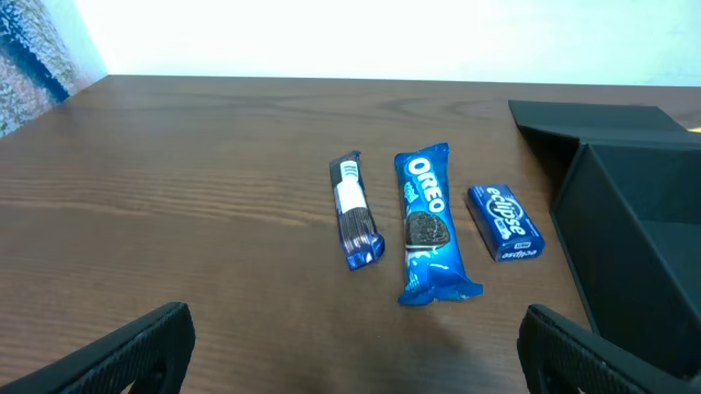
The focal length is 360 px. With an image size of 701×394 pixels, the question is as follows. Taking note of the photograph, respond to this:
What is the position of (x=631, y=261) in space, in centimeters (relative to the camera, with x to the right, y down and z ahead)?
(17.5, 4.0, 22.1)

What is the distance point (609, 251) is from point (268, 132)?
386mm

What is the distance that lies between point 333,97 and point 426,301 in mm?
376

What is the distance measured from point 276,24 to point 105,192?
14.36 inches

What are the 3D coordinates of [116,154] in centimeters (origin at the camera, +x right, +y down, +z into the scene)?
(-29.5, -5.3, 44.0)

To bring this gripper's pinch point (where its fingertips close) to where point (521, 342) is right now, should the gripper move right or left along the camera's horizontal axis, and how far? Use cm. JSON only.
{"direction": "right", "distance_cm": 4.6}

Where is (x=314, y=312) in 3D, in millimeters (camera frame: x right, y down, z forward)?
(-29, 86, 266)

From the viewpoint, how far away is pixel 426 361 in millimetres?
236

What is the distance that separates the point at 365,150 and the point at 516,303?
9.49 inches

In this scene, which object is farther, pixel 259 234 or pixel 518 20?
pixel 518 20

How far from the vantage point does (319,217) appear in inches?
13.57

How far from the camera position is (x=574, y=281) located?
28.0cm

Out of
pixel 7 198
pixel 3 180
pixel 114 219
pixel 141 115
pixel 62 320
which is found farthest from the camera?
pixel 141 115

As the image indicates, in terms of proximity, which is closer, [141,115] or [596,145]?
[596,145]

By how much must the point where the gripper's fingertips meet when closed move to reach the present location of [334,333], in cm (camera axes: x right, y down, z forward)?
(-1.2, 6.3, 15.8)

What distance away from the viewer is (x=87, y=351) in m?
0.07

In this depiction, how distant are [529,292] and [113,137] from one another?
523 millimetres

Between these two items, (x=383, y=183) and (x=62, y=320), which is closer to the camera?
(x=62, y=320)

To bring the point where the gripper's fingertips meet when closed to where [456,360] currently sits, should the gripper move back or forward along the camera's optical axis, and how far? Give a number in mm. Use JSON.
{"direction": "forward", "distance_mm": 140}

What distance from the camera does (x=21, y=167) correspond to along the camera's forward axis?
0.42 meters

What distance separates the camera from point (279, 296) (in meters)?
0.28

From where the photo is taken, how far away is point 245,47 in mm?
605

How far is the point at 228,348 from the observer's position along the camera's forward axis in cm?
24.6

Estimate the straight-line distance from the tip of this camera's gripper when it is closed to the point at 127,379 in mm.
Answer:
51

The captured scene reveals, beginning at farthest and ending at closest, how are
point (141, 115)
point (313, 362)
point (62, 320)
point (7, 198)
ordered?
point (141, 115)
point (7, 198)
point (62, 320)
point (313, 362)

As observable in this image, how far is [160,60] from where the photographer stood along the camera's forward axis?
0.64m

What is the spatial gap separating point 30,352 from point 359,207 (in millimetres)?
262
